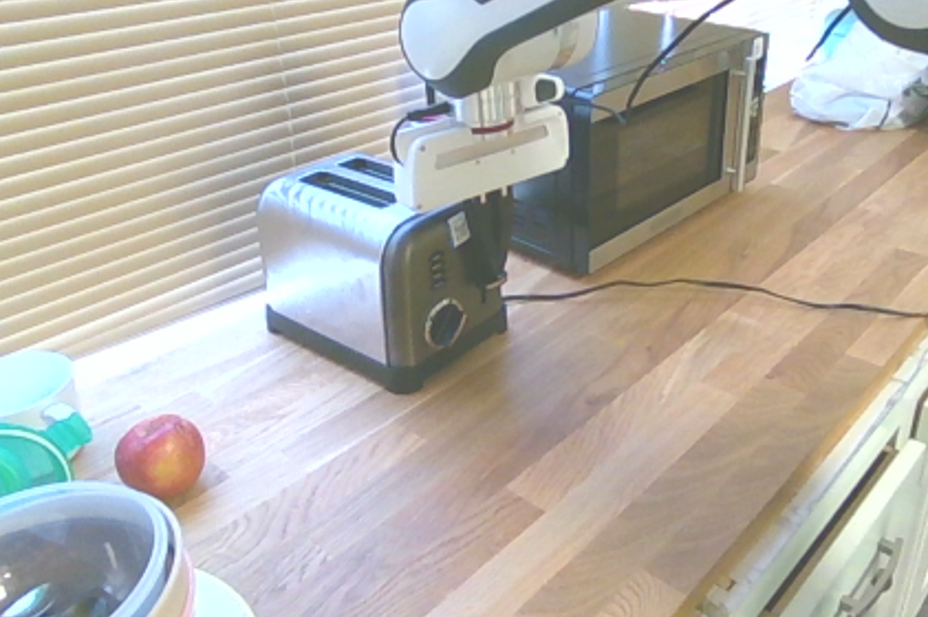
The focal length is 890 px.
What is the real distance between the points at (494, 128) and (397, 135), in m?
0.095
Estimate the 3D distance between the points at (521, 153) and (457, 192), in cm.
8.4
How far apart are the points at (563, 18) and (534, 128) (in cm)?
28.9
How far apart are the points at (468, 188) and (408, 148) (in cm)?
7.8
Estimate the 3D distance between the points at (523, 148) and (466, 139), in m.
0.073
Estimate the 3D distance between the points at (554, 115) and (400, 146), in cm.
17.4
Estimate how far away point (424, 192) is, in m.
0.843
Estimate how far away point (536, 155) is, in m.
0.924
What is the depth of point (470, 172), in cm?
87.3
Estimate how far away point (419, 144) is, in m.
0.825
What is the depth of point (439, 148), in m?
0.841
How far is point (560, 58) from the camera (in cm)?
76.6
